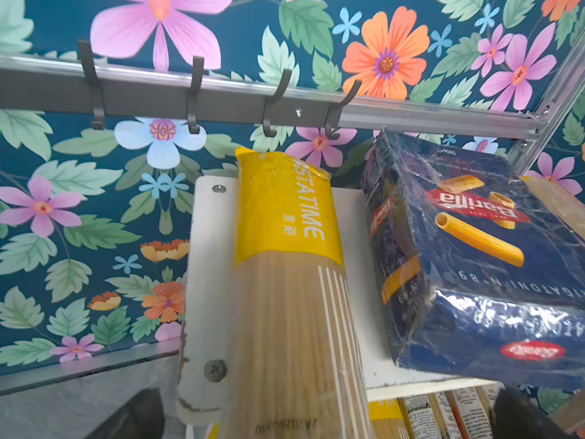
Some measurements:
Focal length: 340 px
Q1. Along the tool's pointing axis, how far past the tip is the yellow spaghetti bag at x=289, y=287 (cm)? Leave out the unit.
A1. 9.6

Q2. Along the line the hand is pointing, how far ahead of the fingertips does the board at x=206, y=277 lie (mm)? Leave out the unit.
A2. 125

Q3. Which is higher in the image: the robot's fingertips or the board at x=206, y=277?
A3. the board at x=206, y=277

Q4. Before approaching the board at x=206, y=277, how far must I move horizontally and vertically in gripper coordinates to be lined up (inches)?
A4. left: 3.4 and down: 2.0

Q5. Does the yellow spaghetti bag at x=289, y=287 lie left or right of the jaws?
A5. left

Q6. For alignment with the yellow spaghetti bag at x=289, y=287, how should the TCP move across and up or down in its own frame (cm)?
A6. left: 2.6 and down: 3.7

